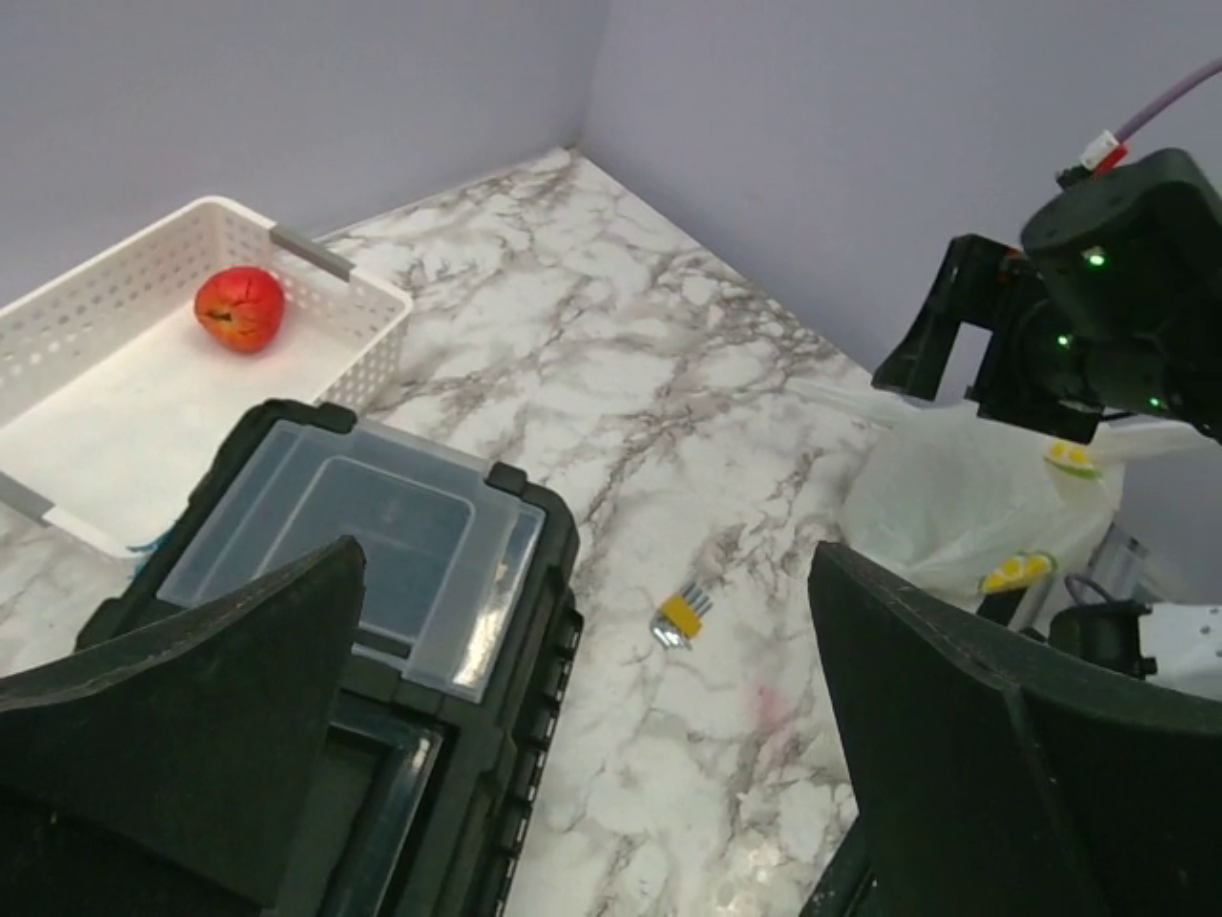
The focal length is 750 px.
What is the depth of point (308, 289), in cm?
64.7
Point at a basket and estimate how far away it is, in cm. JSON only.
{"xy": [121, 400], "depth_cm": 57.9}
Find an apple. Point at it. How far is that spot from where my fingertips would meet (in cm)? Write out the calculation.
Where the fingertips would meet: at (584, 562), depth ≈ 14.9 cm
Apple: at (239, 300), depth ≈ 59.8 cm
Forward = object depth − fingertip depth = 59.8 − 14.9 = 44.9 cm
Right of the fingertips ≈ -29.7 cm
Down from the fingertips ≈ -15.3 cm
Distance = √(forward² + right² + down²) = √(44.9² + (-29.7)² + (-15.3)²) = 56.0 cm
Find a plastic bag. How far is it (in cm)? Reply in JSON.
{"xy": [974, 507], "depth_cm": 60.5}
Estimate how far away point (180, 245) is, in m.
0.617
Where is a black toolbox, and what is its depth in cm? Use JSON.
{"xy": [426, 778], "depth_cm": 29.1}
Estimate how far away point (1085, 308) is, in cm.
35.4
